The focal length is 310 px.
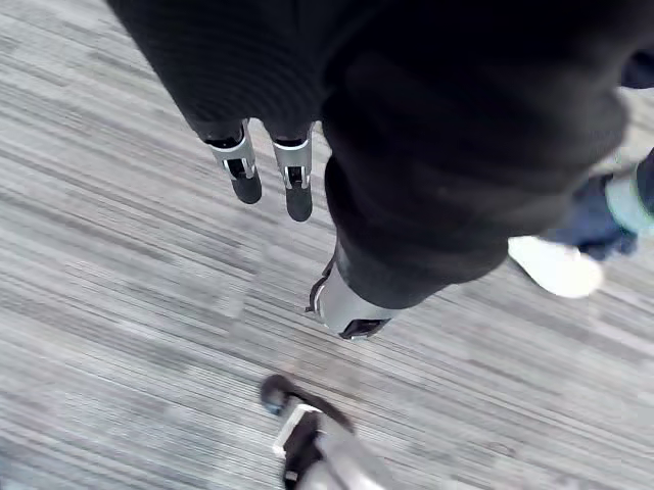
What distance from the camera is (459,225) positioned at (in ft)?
0.223

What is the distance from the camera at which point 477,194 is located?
0.060m

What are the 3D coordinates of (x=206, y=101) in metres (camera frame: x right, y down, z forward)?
(-0.032, -0.038, 0.077)

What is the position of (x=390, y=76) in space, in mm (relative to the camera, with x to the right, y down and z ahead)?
(10, -31, 53)

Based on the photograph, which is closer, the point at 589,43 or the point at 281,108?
the point at 589,43

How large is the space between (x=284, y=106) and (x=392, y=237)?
41 millimetres

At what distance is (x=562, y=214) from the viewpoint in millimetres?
75

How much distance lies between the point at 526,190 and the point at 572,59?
0.021 m

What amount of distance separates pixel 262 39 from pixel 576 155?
0.201ft

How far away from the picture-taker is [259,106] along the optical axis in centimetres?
7.6

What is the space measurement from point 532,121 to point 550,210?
1.03 inches

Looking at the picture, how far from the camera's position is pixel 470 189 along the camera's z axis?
60 millimetres

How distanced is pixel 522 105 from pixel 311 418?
0.448 m

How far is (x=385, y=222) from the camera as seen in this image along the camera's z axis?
0.245ft

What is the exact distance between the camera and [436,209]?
6.7cm

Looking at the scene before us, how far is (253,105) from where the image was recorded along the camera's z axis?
0.250 feet

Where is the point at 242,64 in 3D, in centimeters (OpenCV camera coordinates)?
(-1.9, -4.0, 6.4)

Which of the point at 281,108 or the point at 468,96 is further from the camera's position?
the point at 281,108

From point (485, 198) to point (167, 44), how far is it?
70mm

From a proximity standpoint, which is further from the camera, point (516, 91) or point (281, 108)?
point (281, 108)

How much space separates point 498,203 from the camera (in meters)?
0.061
